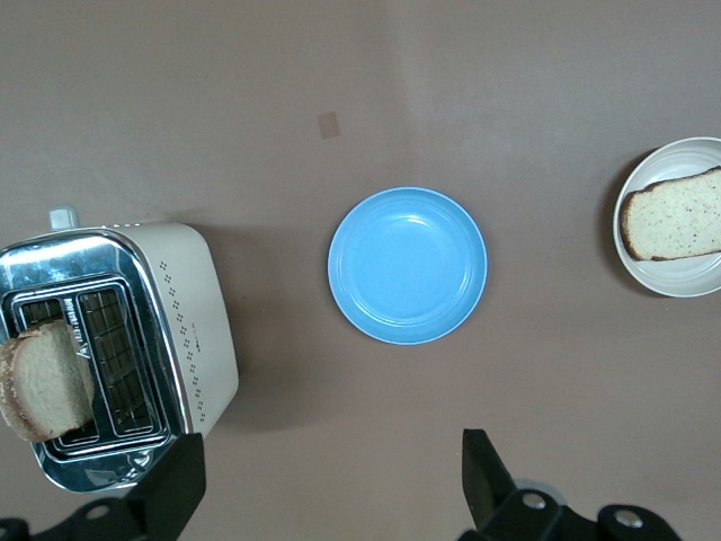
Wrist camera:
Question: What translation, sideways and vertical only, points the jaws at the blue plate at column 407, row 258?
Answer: 65 mm right, 48 mm up

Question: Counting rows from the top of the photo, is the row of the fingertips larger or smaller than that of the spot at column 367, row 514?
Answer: smaller

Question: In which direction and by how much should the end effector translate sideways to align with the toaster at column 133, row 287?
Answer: 196 mm left

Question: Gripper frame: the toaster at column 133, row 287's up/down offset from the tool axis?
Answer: 31 mm up

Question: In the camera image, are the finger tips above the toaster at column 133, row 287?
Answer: no

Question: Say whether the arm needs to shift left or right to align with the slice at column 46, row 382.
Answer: left

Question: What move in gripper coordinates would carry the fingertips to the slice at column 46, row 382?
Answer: 269 mm left, 51 mm down, 212 mm forward

